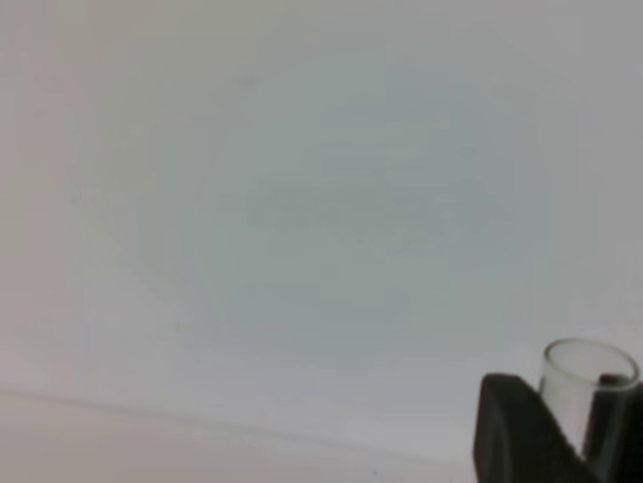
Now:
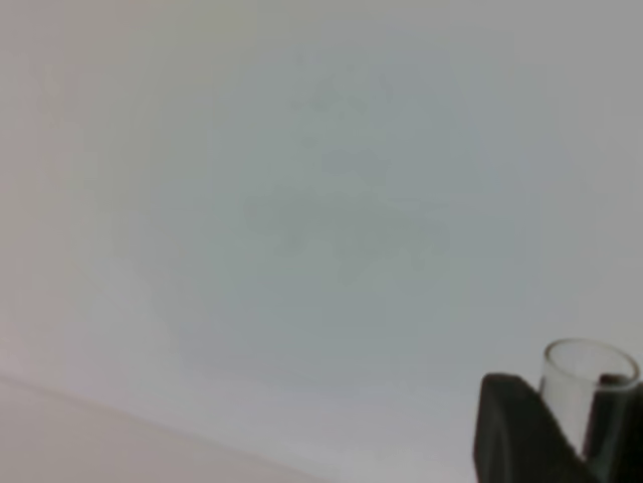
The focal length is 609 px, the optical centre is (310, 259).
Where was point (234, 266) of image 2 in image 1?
[172, 239]
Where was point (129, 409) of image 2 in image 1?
[102, 391]
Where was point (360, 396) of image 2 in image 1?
[315, 346]
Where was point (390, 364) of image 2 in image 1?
[337, 311]
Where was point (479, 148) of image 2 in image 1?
[380, 86]
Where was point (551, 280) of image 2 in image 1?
[473, 206]
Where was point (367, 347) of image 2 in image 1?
[312, 299]
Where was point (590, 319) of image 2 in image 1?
[516, 238]
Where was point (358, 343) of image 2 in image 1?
[303, 296]
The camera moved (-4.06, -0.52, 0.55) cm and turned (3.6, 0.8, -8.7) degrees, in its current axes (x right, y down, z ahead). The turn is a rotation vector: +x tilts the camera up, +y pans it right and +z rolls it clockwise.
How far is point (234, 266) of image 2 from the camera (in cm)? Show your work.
In image 1: (172, 239)
Lens distortion: small
Without the rotation = (172, 239) rotated by (-3.6, -0.8, 8.7) degrees = (165, 256)
Shift in x = 165 - 234 = -69 px
Pixels from centre = 165 - 310 = -145 px
Depth = (focal length * move right - pixels from centre * move ahead) / shift = (609 * (-4.06) - (-145) * 0.55) / (-69) = (-2472.54 - (-79.75)) / (-69) = -2392.79 / (-69) = 34.7 cm
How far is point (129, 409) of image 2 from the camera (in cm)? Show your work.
In image 1: (102, 391)
Lens distortion: small
Without the rotation = (102, 391) rotated by (-3.6, -0.8, 8.7) degrees = (69, 398)
Shift in x = 69 - 129 = -60 px
Pixels from centre = 69 - 310 = -241 px
Depth = (focal length * move right - pixels from centre * move ahead) / shift = (609 * (-4.06) - (-241) * 0.55) / (-60) = (-2472.54 - (-132.55)) / (-60) = -2339.99 / (-60) = 39.0 cm
